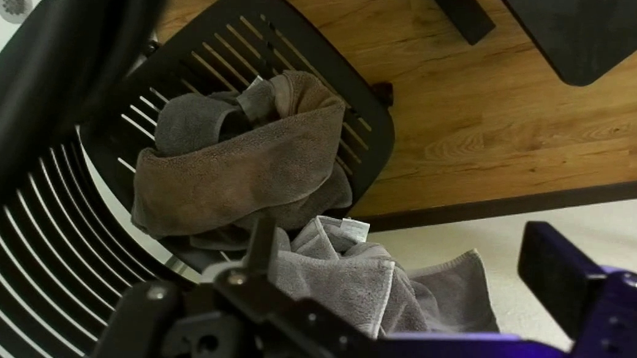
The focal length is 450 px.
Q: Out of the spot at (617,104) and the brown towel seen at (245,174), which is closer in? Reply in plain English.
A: That would be the brown towel seen at (245,174).
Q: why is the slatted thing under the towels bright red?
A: it's not red, it's black
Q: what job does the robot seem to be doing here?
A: handling or sorting towels
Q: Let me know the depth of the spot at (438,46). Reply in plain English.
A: I'd say 121.4 cm.
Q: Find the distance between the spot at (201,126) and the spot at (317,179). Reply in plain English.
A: It comes to 21.0 cm.
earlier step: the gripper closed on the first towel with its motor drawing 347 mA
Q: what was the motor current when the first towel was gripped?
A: the motor was drawing 347 mA.
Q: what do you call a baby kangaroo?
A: a joey
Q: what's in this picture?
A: a wrist camera view of brown and grey towels, some piled on a black slatted surface, with wood-look flooring behind and dark gripper parts in the foreground.
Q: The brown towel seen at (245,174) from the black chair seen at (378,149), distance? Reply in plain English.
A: That's roughly 23.3 cm.
